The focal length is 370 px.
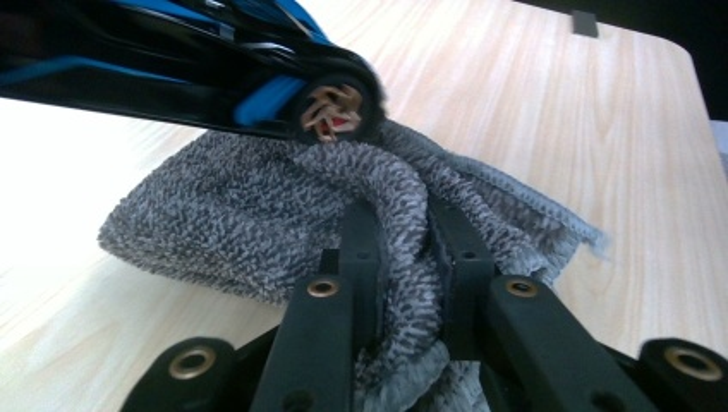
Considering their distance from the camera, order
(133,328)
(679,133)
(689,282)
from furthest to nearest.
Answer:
1. (679,133)
2. (689,282)
3. (133,328)

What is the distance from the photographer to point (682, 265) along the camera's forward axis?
17.2cm

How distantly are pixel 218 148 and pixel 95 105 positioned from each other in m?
0.04

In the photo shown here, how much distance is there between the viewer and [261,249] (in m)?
0.10

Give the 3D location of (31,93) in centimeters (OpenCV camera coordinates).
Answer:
(-5.6, -1.9, 6.2)

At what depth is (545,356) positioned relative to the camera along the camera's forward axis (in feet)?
0.17

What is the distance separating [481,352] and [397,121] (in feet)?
0.56

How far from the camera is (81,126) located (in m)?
0.20

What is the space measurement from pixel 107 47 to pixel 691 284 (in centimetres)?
22.7

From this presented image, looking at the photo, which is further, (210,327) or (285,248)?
(210,327)

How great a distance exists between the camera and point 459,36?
0.978 ft

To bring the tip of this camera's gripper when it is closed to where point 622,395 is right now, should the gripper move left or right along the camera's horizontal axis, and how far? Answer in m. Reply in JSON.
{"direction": "right", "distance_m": 0.022}

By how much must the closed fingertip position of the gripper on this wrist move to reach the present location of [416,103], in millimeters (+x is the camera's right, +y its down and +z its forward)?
(23, -72, 122)

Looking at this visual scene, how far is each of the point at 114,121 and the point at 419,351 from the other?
0.21m

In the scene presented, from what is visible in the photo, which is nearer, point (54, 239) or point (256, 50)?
point (256, 50)

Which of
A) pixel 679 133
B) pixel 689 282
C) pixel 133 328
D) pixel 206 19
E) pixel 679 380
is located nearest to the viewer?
pixel 679 380

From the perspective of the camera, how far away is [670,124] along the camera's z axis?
245mm

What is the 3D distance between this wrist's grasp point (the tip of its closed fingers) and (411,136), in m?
0.03

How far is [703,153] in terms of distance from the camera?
0.23 meters

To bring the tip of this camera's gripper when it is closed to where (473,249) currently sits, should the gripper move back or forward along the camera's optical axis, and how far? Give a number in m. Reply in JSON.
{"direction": "back", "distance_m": 0.037}

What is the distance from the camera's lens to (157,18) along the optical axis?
69mm

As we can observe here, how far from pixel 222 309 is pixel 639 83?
323mm

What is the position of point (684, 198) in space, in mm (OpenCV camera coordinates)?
(173, -4, 200)

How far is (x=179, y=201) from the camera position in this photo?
102 mm

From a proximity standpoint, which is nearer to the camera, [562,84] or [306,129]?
[306,129]

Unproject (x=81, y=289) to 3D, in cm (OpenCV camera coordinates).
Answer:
(-10.8, 3.2, 14.1)
